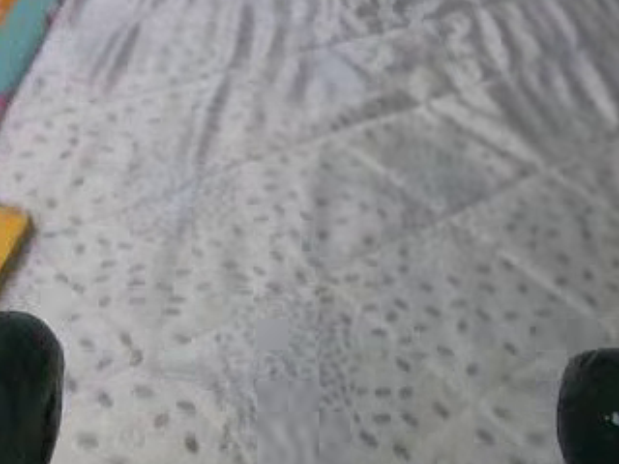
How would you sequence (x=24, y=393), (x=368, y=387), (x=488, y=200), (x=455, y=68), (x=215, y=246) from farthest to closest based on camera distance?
(x=455, y=68) → (x=488, y=200) → (x=215, y=246) → (x=368, y=387) → (x=24, y=393)

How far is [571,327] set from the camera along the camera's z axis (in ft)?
1.274

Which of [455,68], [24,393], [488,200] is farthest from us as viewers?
[455,68]

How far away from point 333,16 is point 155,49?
6.41 inches

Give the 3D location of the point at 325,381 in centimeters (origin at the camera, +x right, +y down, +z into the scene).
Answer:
(0.7, 6.4, 33.1)

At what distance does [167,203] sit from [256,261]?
0.061 metres

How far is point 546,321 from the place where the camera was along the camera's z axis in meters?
0.389

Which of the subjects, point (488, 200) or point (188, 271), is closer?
point (188, 271)

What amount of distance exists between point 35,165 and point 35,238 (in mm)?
61

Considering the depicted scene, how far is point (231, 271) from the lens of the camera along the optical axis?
0.376 meters

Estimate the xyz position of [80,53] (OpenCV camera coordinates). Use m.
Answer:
(-0.149, -0.115, 0.519)

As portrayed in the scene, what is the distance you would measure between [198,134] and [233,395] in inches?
7.85

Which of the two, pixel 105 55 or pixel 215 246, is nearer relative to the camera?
pixel 215 246

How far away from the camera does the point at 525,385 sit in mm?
351

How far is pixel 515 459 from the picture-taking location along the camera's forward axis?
1.041 feet

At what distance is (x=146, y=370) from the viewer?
318 mm

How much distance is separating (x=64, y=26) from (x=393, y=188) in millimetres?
259

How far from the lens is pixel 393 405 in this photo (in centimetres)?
32.8

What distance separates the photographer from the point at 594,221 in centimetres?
46.9

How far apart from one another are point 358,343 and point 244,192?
0.390 feet

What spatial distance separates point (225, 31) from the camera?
1.915ft

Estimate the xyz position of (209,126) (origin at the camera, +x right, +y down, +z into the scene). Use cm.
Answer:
(-6.0, -6.2, 47.7)

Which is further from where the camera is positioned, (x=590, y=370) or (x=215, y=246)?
(x=215, y=246)
